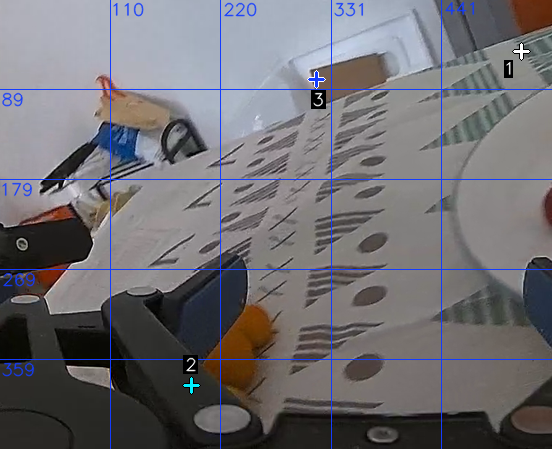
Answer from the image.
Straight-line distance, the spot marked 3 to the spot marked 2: 1768 mm.
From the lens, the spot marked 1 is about 425 mm away.
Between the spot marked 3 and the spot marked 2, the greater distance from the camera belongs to the spot marked 3.
